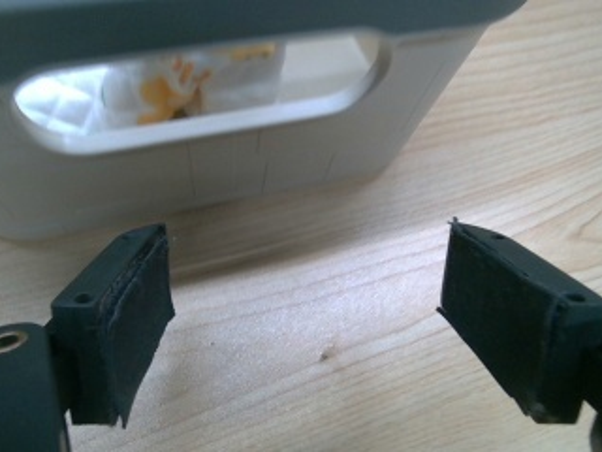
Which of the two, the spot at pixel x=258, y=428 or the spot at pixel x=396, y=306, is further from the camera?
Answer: spot at pixel x=396, y=306
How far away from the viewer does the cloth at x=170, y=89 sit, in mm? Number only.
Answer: 114
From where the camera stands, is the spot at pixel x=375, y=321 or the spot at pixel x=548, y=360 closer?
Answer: spot at pixel x=548, y=360
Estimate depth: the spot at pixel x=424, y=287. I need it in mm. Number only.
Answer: 153
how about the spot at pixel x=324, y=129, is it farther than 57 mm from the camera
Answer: yes
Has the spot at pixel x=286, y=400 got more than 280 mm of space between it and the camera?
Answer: no
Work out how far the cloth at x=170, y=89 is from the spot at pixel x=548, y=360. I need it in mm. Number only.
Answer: 109
